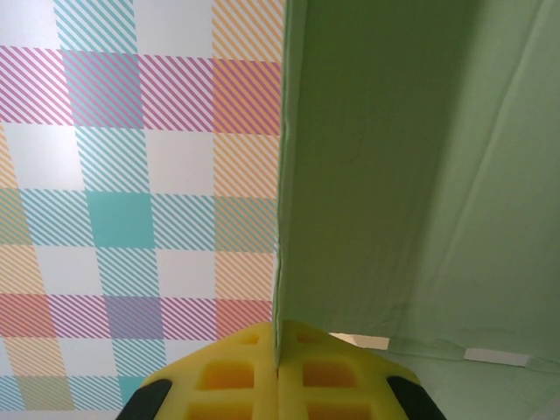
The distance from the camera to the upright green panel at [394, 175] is 10 centimeters.
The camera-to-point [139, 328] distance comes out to 56 centimeters.
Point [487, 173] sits 10 centimeters from the camera.
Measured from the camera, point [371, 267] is 11 centimeters away.
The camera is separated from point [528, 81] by 10 centimeters.
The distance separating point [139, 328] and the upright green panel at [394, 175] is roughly 56 centimeters.
